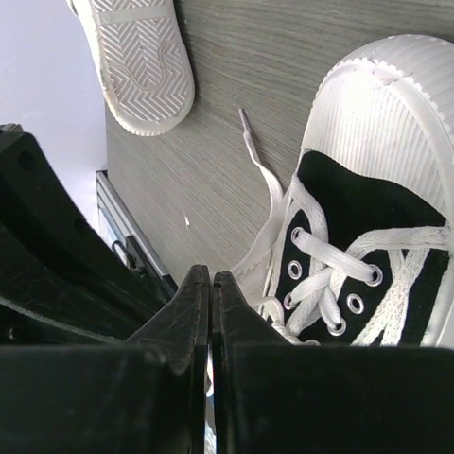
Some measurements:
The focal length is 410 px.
In image coordinates where y increases downward, which object has the smaller y value: the white ribbed sole @ x=428, y=71 or the shoe @ x=381, y=260? the white ribbed sole
Without any mirroring error, which side of the gripper does the shoe @ x=381, y=260 show up on in the camera image, left or right? right
